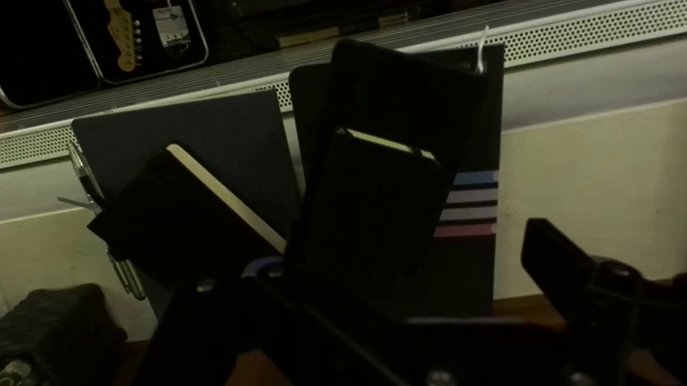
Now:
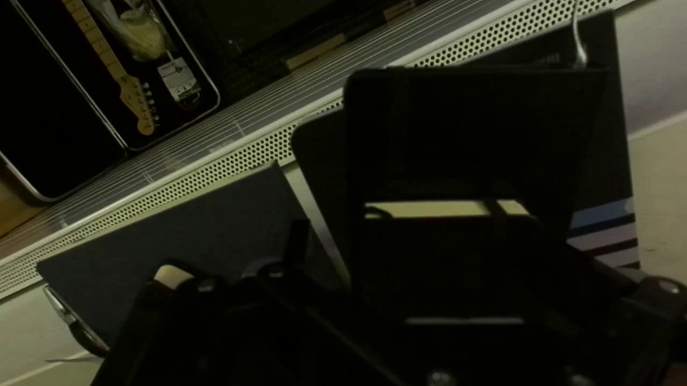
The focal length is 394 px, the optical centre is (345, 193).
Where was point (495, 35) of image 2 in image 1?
hidden
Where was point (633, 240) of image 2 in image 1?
[493, 201]
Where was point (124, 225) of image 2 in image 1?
[151, 108]
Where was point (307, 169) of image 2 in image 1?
[296, 99]
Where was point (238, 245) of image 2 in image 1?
[232, 144]
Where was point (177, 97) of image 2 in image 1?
[165, 43]
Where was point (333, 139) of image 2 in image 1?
[319, 83]
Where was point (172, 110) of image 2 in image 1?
[157, 55]
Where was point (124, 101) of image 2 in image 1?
[111, 32]
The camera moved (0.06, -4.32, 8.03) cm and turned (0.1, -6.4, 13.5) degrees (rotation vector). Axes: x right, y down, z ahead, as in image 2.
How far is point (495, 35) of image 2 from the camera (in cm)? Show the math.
Same point in image 1: hidden, so can't triangulate
Depth ~ 32.4 cm
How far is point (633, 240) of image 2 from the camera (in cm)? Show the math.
Same point in image 1: (493, 201)
Lens distortion: small
With the camera's turn undone = (493, 201) rotated by (-0.1, 6.4, -13.5) degrees = (543, 160)
Disparity in x = 543 - 633 = -90 px
Pixels from centre = 543 - 345 = 198 px
Depth = (focal length * move right - pixels from centre * move ahead) / disparity = (394 * 0.06 - 198 * 8.03) / (-90) = (23.64 - 1589.94) / (-90) = -1566.3 / (-90) = 17.4 cm
